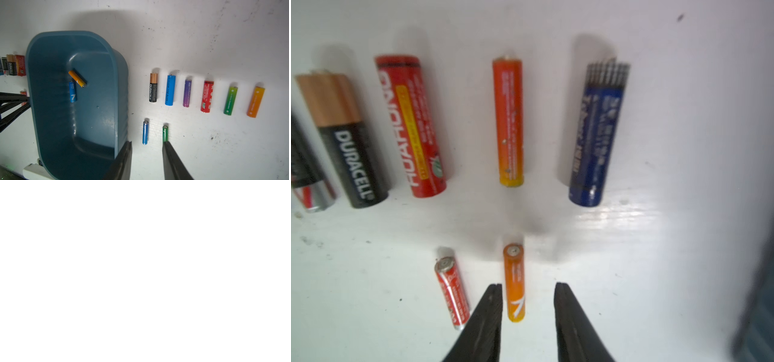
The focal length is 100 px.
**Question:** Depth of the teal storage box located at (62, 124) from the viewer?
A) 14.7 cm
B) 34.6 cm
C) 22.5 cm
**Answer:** C

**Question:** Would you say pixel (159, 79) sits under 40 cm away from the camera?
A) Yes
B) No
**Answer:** A

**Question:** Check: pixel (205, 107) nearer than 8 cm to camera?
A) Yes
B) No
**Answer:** B

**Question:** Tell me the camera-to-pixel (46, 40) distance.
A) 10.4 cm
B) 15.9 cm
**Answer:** B

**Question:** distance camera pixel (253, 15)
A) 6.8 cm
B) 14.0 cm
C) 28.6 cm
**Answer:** B

